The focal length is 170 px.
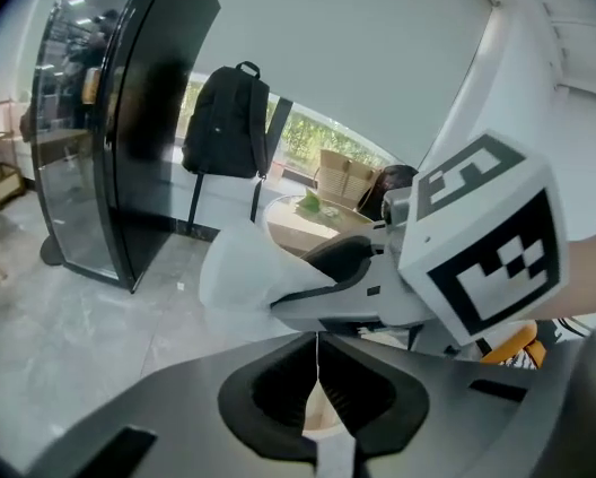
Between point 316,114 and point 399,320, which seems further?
point 316,114

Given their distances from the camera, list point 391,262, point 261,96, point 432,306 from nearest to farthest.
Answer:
point 432,306, point 391,262, point 261,96

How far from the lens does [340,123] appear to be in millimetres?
842

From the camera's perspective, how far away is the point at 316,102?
30.42 inches

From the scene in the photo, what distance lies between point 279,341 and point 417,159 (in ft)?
4.46

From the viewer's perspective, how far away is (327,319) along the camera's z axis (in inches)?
4.45

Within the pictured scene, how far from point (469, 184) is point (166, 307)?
2.709 ft

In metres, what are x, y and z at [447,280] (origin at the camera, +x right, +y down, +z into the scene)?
(0.063, 0.017, 0.055)

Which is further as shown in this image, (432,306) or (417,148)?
(417,148)

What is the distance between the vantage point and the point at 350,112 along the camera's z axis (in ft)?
2.65

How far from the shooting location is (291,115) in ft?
2.87

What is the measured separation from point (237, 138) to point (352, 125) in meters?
0.62

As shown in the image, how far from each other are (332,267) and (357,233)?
40 mm

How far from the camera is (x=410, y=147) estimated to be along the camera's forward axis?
919 millimetres

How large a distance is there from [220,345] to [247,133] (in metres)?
0.86

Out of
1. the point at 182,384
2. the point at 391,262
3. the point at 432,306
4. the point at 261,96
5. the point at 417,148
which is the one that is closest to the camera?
the point at 182,384

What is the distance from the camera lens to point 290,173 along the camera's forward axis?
41.56 inches

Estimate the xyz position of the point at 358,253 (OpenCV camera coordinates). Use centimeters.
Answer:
(5.4, 1.3, 14.6)

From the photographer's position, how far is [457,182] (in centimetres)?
6.6

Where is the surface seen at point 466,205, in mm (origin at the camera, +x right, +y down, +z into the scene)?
(70, -16, 52)

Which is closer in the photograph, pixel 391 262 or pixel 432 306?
pixel 432 306

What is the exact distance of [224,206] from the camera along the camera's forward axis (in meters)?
0.83

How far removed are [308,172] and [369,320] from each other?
1.11m
